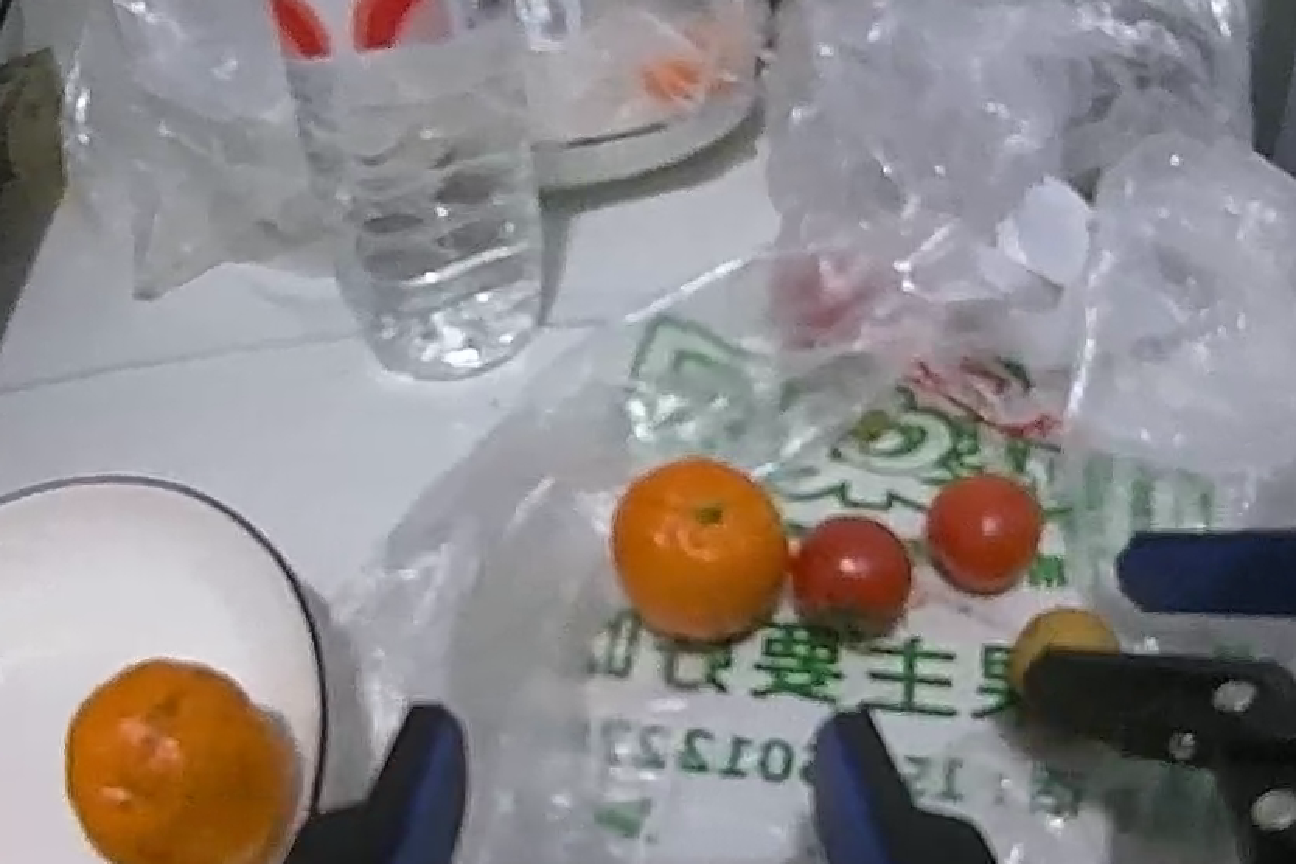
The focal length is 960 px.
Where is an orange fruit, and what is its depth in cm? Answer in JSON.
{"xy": [184, 794], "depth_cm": 15.2}
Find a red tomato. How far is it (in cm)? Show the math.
Position in the image: (987, 521)
Edges: (969, 590), (995, 475)
Size in the image = sqrt((995 - 969)**2 + (590 - 475)**2) = 118 px
Actual size ~ 2.8 cm
Depth = focal length * actual size / size in the image = 960 * 2.8 / 118 = 22.8 cm
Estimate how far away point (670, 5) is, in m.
0.34
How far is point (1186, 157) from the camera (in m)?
0.23
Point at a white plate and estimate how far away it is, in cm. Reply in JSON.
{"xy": [45, 591], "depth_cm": 22.2}
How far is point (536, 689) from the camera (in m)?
0.21
